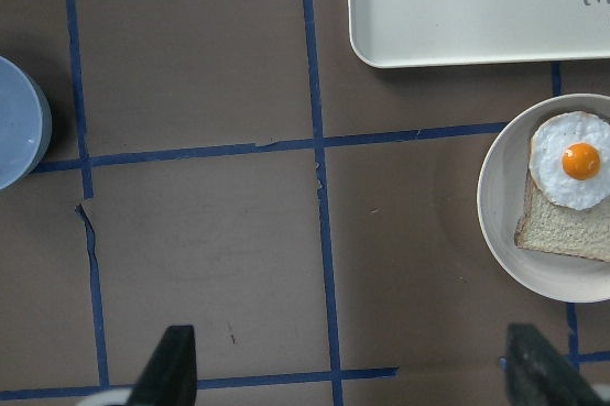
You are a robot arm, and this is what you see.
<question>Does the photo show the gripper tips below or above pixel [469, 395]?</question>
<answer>The gripper tips appear above pixel [469, 395] in the photo.</answer>
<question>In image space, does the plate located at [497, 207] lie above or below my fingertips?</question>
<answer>In the photo, the plate located at [497, 207] is above the fingertips.</answer>
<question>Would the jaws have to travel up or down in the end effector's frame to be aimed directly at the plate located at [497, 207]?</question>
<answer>Shift down.</answer>
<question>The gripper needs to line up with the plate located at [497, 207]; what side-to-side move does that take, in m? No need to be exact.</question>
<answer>It's 0.17 meters to the right.</answer>
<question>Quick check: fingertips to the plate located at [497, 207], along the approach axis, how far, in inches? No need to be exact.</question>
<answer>14 inches or so.</answer>
